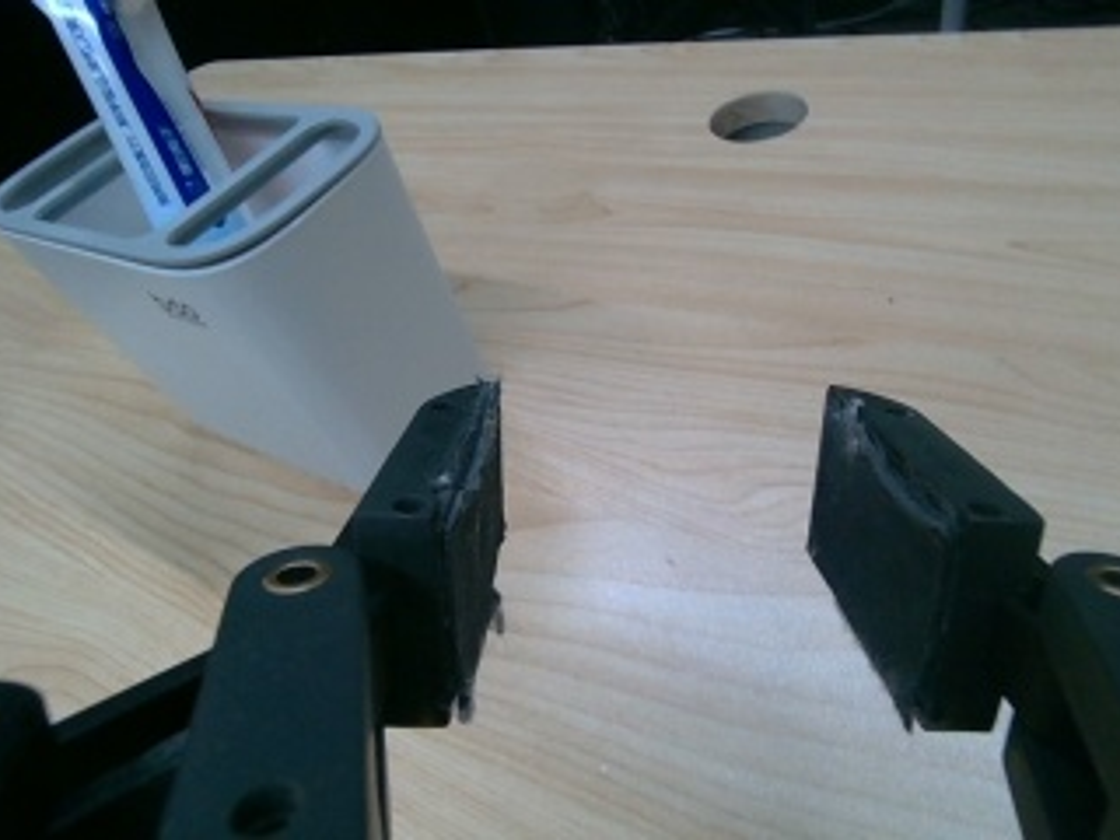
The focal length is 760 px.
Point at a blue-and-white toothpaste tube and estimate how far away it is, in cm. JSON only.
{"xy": [138, 68], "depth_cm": 23.0}
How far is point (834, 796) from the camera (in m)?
0.182
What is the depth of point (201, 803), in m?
0.047
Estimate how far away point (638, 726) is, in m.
0.204
